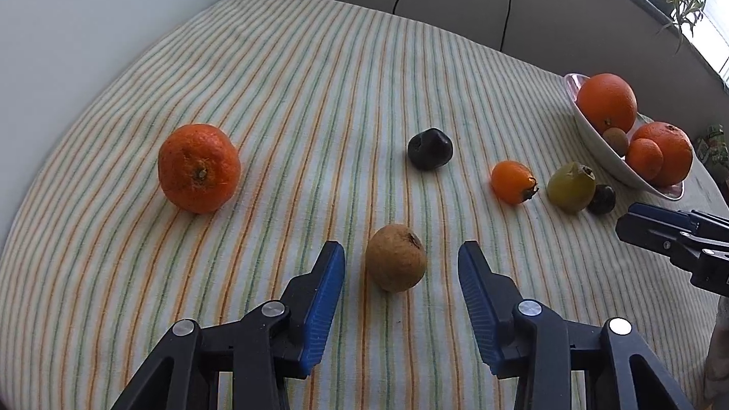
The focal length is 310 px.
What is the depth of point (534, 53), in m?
0.563
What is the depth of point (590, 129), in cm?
22.4
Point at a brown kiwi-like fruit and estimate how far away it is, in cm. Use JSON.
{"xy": [396, 258], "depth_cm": 11.5}
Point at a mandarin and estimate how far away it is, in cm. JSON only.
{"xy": [199, 167], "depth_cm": 10.6}
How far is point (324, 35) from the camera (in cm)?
25.8
